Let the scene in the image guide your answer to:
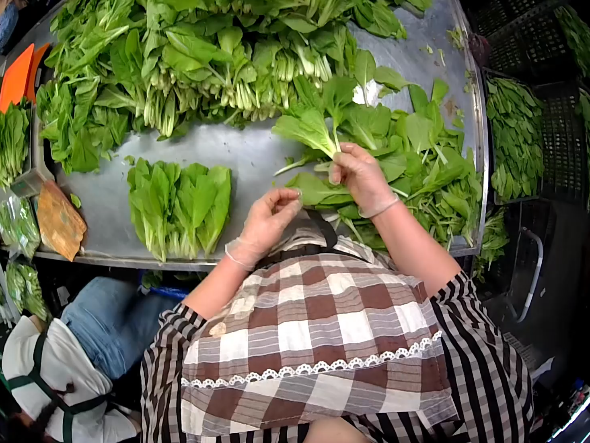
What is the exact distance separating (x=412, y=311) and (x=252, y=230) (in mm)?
267

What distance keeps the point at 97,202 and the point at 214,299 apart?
49.6 centimetres

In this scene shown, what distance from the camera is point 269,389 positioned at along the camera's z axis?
16.8 centimetres

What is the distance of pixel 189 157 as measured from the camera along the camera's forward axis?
0.51m

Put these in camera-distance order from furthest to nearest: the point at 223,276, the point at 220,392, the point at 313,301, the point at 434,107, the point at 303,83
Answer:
the point at 434,107, the point at 303,83, the point at 223,276, the point at 313,301, the point at 220,392

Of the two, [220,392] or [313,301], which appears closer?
[220,392]

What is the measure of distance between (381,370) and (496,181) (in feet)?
2.45

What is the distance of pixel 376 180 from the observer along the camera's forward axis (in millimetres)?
383

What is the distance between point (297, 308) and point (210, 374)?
0.11m

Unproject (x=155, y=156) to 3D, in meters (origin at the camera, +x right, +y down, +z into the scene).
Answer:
(-0.334, -0.157, 0.509)

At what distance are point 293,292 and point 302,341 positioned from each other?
0.07 meters

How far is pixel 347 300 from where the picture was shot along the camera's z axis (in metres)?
0.23

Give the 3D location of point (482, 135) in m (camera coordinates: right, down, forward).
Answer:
(0.482, -0.217, 0.466)

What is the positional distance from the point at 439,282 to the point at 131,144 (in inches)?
28.37

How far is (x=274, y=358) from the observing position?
19.4 cm

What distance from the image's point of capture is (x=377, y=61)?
452mm

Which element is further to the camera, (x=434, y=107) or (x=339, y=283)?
(x=434, y=107)

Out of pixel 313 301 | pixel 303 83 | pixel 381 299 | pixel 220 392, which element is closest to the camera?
pixel 220 392

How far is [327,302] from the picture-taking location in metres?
0.24

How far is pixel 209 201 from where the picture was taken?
0.47 meters

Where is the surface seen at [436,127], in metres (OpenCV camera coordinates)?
(0.316, -0.206, 0.452)

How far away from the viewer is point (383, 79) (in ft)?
1.49

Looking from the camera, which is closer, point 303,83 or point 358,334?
point 358,334
